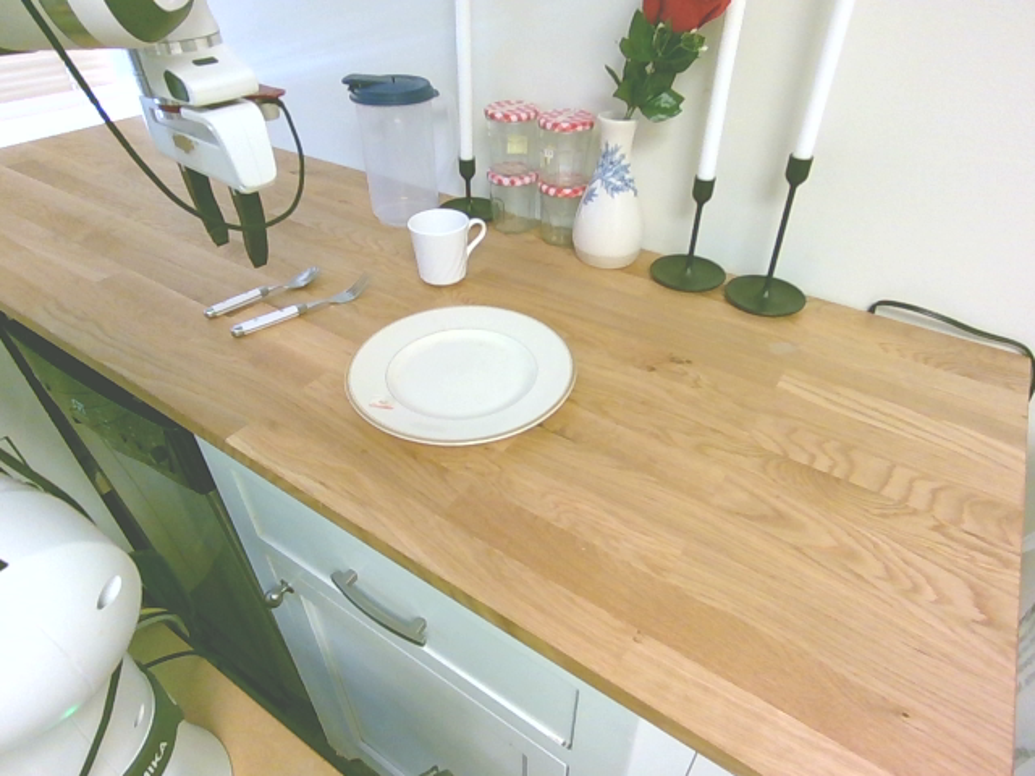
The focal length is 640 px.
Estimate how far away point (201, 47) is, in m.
0.574
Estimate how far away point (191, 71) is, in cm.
55.4
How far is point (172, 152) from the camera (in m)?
0.674
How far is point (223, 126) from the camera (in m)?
0.567
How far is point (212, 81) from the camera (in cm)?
55.4
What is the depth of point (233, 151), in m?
0.577
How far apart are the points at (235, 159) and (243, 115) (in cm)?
4.0
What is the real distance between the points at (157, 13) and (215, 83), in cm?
7.6
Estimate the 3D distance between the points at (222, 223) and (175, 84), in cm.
19.4
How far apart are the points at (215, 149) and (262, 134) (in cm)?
4.9
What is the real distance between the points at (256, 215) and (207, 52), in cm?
15.1
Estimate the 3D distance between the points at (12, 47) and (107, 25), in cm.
8.9
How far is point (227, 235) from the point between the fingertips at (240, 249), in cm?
4.1
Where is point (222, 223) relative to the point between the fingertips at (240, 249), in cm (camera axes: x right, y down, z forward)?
-2.7, -3.3, 1.4
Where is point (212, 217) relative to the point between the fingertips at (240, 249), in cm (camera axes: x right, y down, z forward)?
-3.3, -3.8, 0.3
